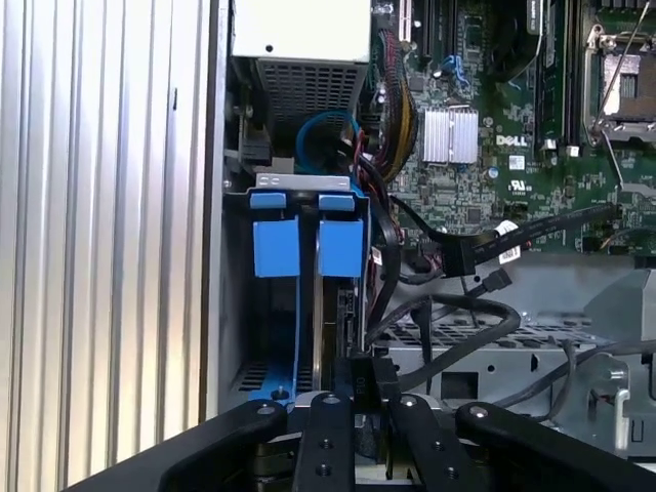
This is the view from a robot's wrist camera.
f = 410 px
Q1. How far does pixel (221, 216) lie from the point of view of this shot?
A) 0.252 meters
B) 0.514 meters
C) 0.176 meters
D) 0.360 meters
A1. C)

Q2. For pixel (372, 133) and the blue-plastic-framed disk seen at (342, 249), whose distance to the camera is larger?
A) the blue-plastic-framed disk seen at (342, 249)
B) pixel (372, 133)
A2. B)

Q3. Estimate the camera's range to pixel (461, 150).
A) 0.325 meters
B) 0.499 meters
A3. A)

